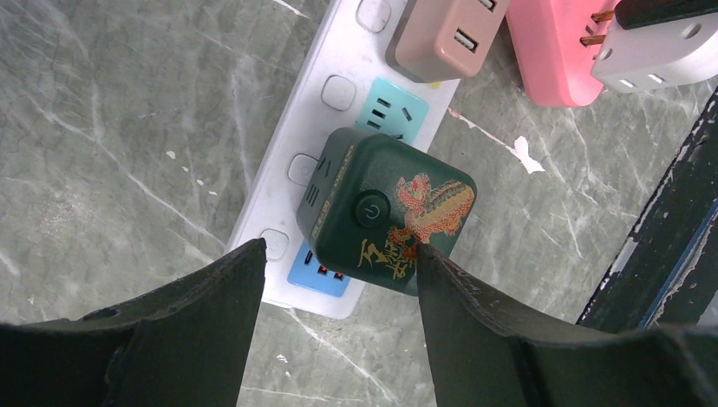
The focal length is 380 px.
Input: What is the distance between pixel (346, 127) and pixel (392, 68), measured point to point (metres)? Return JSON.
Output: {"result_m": 0.038}
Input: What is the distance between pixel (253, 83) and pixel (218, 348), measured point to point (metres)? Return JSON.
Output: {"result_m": 0.152}
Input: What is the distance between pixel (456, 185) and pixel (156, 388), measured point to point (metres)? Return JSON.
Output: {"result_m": 0.121}
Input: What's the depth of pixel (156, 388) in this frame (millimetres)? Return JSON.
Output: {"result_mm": 68}
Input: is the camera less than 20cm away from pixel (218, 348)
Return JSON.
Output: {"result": true}
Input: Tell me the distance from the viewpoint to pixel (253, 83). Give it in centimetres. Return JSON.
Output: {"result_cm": 20.6}
